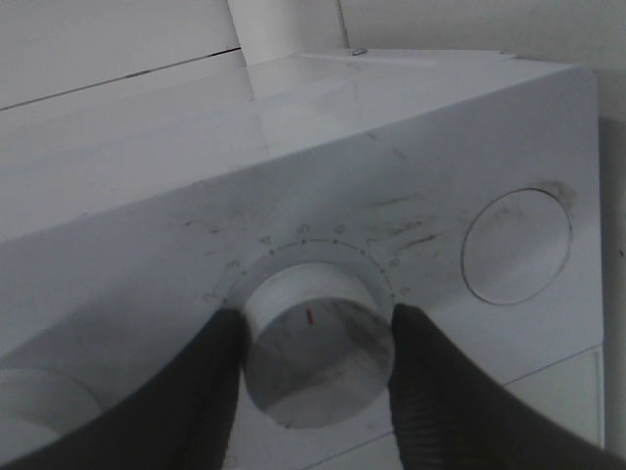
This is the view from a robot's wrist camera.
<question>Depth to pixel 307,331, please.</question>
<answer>Pixel 307,331 sits about 11 centimetres away.</answer>
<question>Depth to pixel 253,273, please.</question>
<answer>Pixel 253,273 sits about 12 centimetres away.</answer>
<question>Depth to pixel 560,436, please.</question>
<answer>Pixel 560,436 sits about 7 centimetres away.</answer>
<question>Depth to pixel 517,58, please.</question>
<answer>Pixel 517,58 sits about 16 centimetres away.</answer>
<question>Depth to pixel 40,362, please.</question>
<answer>Pixel 40,362 sits about 12 centimetres away.</answer>
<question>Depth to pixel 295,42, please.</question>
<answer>Pixel 295,42 sits about 52 centimetres away.</answer>
